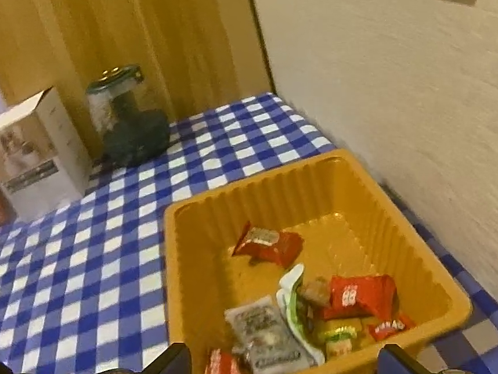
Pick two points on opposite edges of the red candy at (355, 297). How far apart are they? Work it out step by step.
True size ≈ 5.5 cm
Edges: (330, 297), (394, 298)
Apparent size = √((394 − 330)² + (298 − 297)²) = 64 px
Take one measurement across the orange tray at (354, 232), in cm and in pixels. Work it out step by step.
True size ≈ 21.6 cm
Edges: (168, 323), (421, 238)
Apparent size = √((421 − 168)² + (323 − 238)²) = 267 px
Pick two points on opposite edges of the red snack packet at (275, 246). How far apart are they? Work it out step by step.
True size ≈ 6.4 cm
Edges: (240, 237), (299, 253)
Apparent size = √((299 − 240)² + (253 − 237)²) = 61 px
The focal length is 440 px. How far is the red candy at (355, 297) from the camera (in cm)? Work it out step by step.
Depth = focal length × true size / apparent size = 440 × 5.5 / 64 = 37.8 cm
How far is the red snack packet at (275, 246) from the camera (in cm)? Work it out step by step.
Depth = focal length × true size / apparent size = 440 × 6.4 / 61 = 46.2 cm
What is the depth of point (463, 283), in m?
0.381
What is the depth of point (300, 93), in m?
0.707
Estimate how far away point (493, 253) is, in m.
0.341
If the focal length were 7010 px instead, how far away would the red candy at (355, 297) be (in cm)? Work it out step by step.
Depth = focal length × true size / apparent size = 7010 × 5.5 / 64 = 602.4 cm
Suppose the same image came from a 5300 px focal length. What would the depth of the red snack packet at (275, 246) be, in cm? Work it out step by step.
Depth = focal length × true size / apparent size = 5300 × 6.4 / 61 = 556.1 cm
